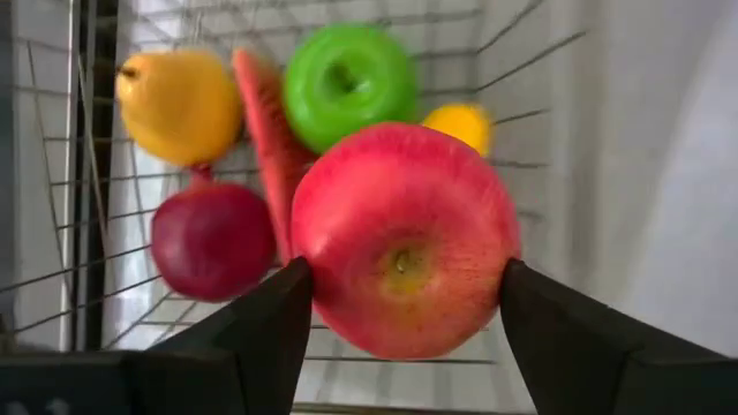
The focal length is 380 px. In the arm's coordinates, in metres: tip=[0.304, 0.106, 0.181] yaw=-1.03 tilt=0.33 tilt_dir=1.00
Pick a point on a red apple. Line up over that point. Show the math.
Red apple: pixel (404, 238)
Going straight down, the gripper lands at: (407, 276)
Offset right in the image: about 0.000 m
Offset up in the image: about 0.013 m
Image right, in the arm's axes = (cos(yaw), sin(yaw)) = (cos(-1.03), sin(-1.03)) = (0.515, -0.857)
Image up, in the arm's axes = (-sin(yaw), cos(yaw)) = (0.857, 0.515)
Move = offset right * image right + offset up * image up = 0.000 * (0.515, -0.857) + 0.013 * (0.857, 0.515) = (0.011, 0.007) m
Goal = tip + move = (0.304, 0.106) + (0.011, 0.007) = (0.315, 0.113) m
Distance to move = sqrt(0.011^2 + 0.007^2) = 0.013 m
Lined up before moving (within 0.02 m)? 0.013 < 0.02, so yes
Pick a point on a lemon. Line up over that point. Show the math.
Lemon: pixel (460, 125)
Going straight down, the gripper lands at: (407, 276)
Offset right in the image: about 0.023 m
Offset up in the image: about 0.062 m
Image right, in the arm's axes = (cos(yaw), sin(yaw)) = (cos(-1.03), sin(-1.03)) = (0.515, -0.857)
Image up, in the arm's axes = (-sin(yaw), cos(yaw)) = (0.857, 0.515)
Move = offset right * image right + offset up * image up = 0.023 * (0.515, -0.857) + 0.062 * (0.857, 0.515) = (0.065, 0.012) m
Goal = tip + move = (0.304, 0.106) + (0.065, 0.012) = (0.369, 0.118) m
Distance to move = sqrt(0.065^2 + 0.012^2) = 0.066 m
Lined up before moving (within 0.02 m)? 0.066 >= 0.02, so no
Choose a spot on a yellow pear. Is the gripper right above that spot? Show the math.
Yellow pear: pixel (179, 106)
Going straight down, the gripper lands at: (407, 276)
Offset right in the image: about -0.140 m
Offset up in the image: about 0.074 m
Image right, in the arm's axes = (cos(yaw), sin(yaw)) = (cos(-1.03), sin(-1.03)) = (0.515, -0.857)
Image up, in the arm's axes = (-sin(yaw), cos(yaw)) = (0.857, 0.515)
Move = offset right * image right + offset up * image up = -0.140 * (0.515, -0.857) + 0.074 * (0.857, 0.515) = (-0.009, 0.158) m
Goal = tip + move = (0.304, 0.106) + (-0.009, 0.158) = (0.295, 0.264) m
Distance to move = sqrt((-0.009)^2 + 0.158^2) = 0.158 m
Lined up (within 0.02 m)? 0.158 >= 0.02, so no
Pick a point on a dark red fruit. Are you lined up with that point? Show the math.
Dark red fruit: pixel (213, 241)
Going straight down, the gripper lands at: (407, 276)
Offset right in the image: about -0.117 m
Offset up in the image: about -0.004 m
Image right, in the arm's axes = (cos(yaw), sin(yaw)) = (cos(-1.03), sin(-1.03)) = (0.515, -0.857)
Image up, in the arm's axes = (-sin(yaw), cos(yaw)) = (0.857, 0.515)
Move = offset right * image right + offset up * image up = -0.117 * (0.515, -0.857) + (-0.004) * (0.857, 0.515) = (-0.064, 0.098) m
Goal = tip + move = (0.304, 0.106) + (-0.064, 0.098) = (0.240, 0.204) m
Distance to move = sqrt((-0.064)^2 + 0.098^2) = 0.117 m
Lined up (within 0.02 m)? 0.117 >= 0.02, so no
